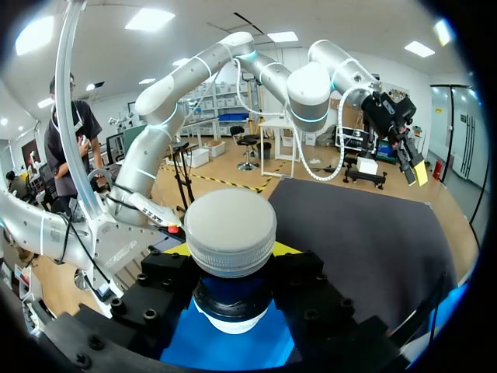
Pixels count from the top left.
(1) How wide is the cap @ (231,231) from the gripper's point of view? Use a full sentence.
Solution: The physical width of the cap @ (231,231) comes out to 4.0cm.
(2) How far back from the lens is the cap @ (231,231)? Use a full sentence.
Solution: Along the camera's viewing axis, the cap @ (231,231) is 6.7cm out.
